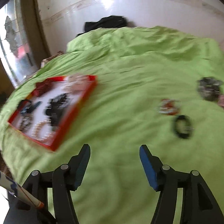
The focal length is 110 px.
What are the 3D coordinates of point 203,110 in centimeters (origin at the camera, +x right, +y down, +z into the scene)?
(25.4, -0.9, 21.1)

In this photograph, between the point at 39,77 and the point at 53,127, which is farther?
the point at 39,77

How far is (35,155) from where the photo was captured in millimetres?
176

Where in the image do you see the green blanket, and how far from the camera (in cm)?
[133,68], 40.2 cm

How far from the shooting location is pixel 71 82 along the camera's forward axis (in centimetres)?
29.9

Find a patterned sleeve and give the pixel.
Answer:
[4, 182]

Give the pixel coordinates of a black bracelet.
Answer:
(182, 126)

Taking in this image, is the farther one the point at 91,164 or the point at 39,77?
the point at 39,77

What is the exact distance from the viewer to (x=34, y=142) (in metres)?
0.204

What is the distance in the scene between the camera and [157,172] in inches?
2.59

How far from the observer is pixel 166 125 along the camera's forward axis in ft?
0.666

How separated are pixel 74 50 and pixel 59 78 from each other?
411mm

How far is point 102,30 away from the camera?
549 millimetres

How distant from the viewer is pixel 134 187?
0.409ft

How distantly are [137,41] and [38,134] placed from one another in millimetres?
591

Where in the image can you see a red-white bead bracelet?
[168,106]

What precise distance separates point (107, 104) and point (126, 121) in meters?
0.072

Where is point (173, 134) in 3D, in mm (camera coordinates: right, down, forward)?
(125, 44, 184)

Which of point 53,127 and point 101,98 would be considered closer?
point 53,127

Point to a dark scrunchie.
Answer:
(208, 88)

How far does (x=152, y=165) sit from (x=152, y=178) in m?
0.013

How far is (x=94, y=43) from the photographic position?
22.80 inches
